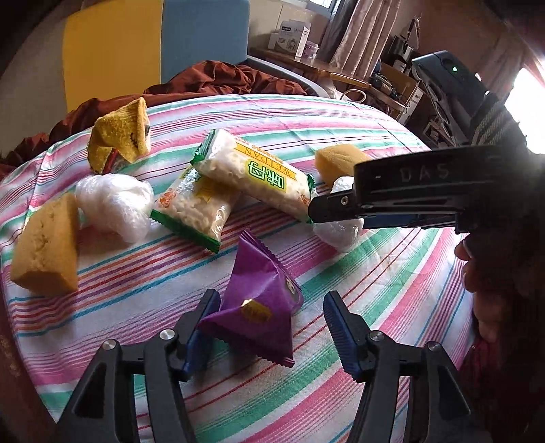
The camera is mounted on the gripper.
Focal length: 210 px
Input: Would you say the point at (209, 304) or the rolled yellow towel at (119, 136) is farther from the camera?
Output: It would be the rolled yellow towel at (119, 136).
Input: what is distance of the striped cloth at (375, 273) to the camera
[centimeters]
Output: About 16.6 centimeters.
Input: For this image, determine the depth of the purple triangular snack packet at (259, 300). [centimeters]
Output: Close to 8.9 centimeters.
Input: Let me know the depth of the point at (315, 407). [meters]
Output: Approximately 0.096 meters.
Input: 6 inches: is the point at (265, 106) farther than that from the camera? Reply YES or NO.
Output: YES
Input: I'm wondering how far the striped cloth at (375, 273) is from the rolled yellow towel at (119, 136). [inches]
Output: Straight line: 10.1 inches.
